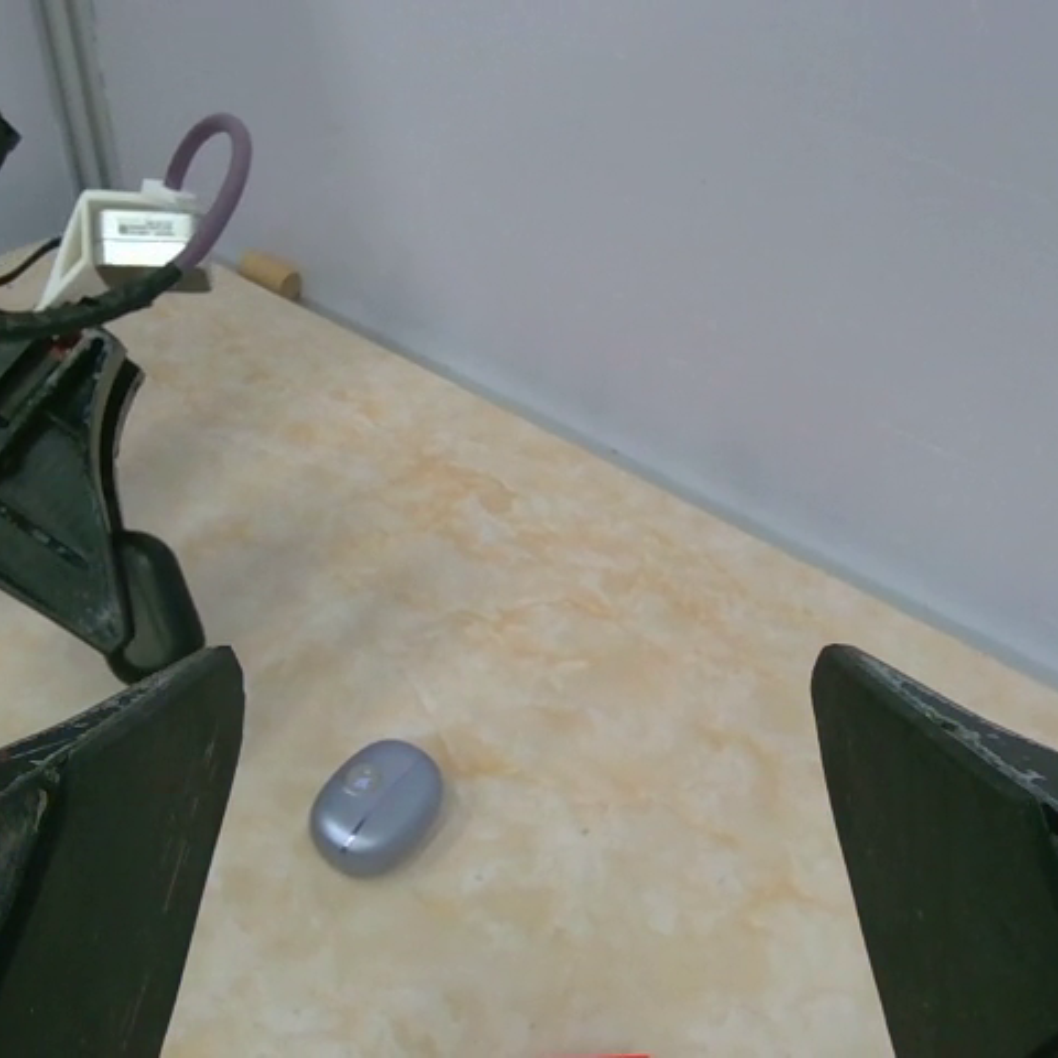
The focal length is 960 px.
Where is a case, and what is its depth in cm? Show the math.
Pixel: (375, 805)
Endpoints: (327, 861), (430, 758)
Apparent size = sqrt((430 - 327)^2 + (861 - 758)^2) = 146 px
True size ≈ 6.1 cm
Distance = focal length * true size / apparent size = 960 * 6.1 / 146 = 40.1 cm
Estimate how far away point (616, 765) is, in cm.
47.2
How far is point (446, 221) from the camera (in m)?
0.665
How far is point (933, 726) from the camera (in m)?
0.107
